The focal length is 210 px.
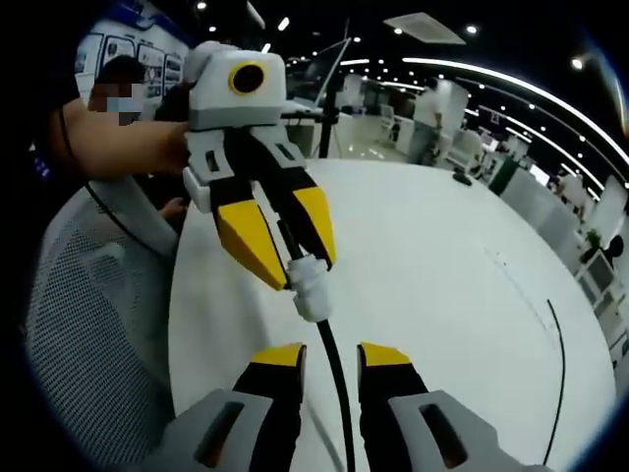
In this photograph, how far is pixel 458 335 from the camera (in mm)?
213

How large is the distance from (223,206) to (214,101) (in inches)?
3.47

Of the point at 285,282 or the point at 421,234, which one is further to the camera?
the point at 421,234

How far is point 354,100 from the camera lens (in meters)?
4.409

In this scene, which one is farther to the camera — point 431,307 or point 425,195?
point 425,195

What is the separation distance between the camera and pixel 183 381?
0.134 metres

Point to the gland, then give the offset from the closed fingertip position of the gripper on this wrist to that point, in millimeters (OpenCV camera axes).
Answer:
(308, 285), offset (-10, -43, -32)

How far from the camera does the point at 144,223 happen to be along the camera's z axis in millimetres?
214

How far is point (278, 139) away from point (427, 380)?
0.903 feet

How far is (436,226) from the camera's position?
1.342 feet

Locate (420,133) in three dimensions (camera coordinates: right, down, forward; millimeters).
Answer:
(1723, -1946, 2999)

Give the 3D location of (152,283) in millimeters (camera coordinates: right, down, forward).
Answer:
(-217, 51, 198)

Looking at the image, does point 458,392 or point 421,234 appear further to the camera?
point 421,234

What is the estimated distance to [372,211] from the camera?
0.410m

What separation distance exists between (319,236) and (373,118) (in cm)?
562.4

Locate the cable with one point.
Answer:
(336,370)

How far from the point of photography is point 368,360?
0.278 feet

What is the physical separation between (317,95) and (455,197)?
1.778ft

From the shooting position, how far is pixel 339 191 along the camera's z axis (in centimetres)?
45.6
